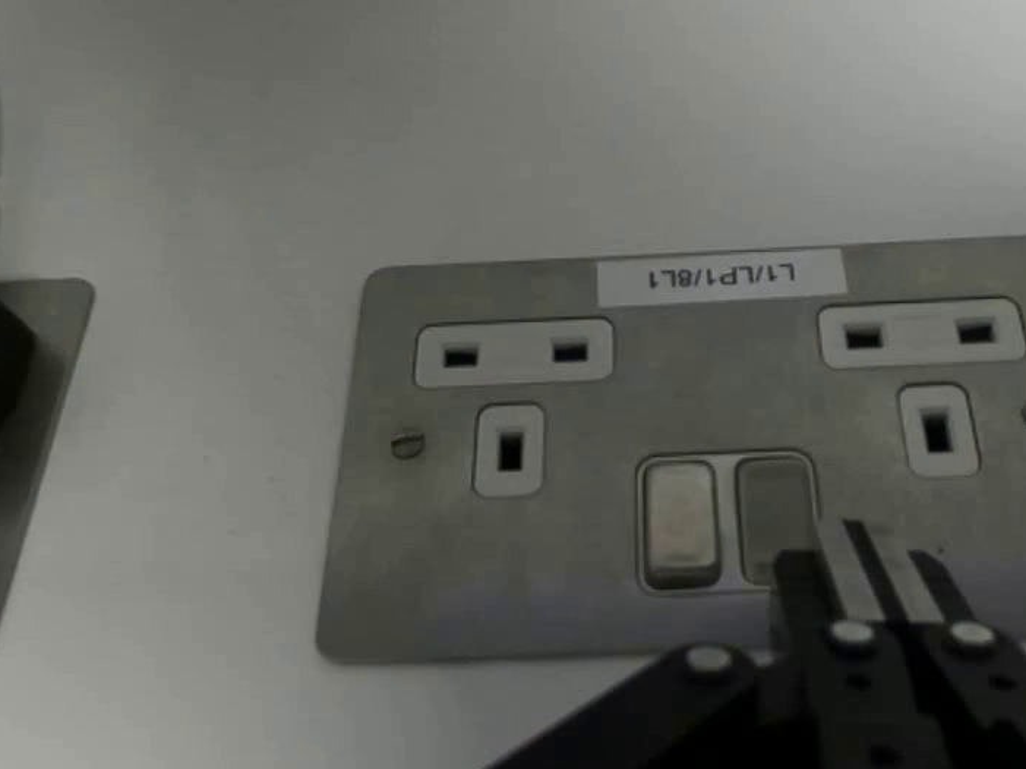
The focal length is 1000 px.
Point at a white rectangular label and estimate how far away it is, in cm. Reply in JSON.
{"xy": [722, 280], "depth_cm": 20.8}
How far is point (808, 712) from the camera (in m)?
0.11
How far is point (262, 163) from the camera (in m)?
0.23
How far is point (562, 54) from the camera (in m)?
0.24
